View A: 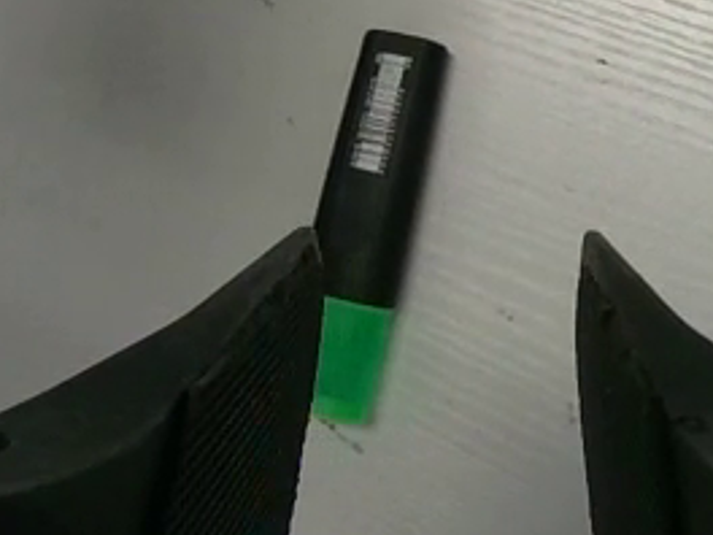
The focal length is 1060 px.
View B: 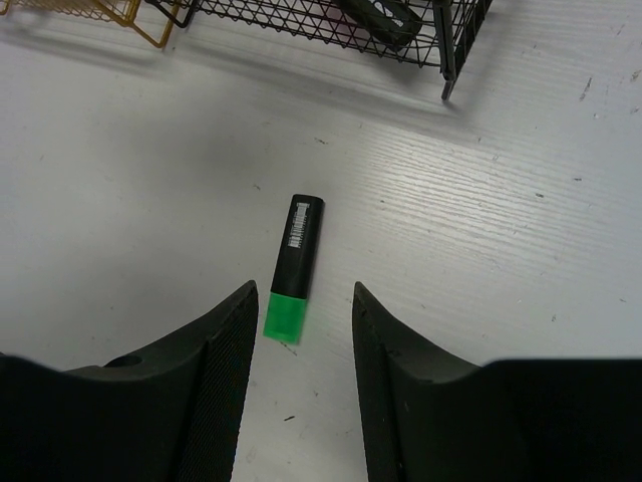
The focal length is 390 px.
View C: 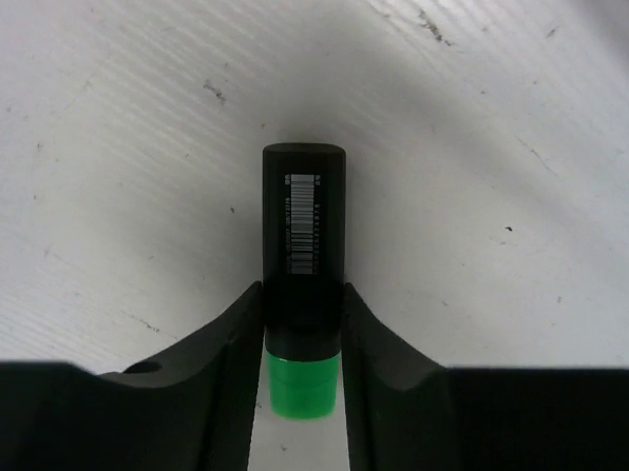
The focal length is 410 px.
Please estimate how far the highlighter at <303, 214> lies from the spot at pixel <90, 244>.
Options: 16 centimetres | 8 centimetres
8 centimetres
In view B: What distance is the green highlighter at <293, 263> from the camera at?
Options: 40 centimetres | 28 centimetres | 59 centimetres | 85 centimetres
28 centimetres
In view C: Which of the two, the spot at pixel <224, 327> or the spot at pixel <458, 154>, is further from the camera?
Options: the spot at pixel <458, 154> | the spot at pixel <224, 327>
the spot at pixel <458, 154>
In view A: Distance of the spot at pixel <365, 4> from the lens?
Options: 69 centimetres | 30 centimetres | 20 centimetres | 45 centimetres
30 centimetres
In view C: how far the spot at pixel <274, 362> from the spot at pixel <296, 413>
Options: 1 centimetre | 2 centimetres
2 centimetres
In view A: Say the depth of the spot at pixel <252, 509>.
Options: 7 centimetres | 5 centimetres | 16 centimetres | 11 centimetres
11 centimetres
